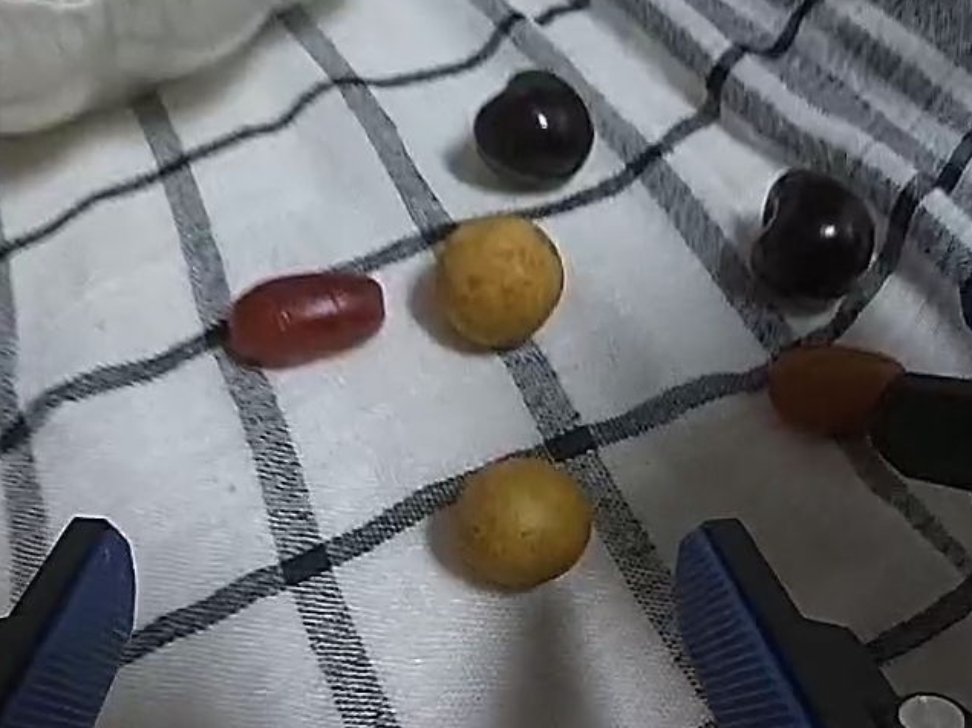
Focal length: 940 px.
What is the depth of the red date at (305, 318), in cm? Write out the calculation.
Physical size ≈ 3.2 cm
Edges: (227, 328), (384, 308)
Apparent size = √((384 − 227)² + (328 − 308)²) = 158 px
Distance = focal length × physical size ÷ apparent size = 940 × 3.2 ÷ 158 = 19.0 cm
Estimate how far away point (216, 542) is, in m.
0.167
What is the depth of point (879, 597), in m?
0.145
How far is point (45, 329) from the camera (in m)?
0.205
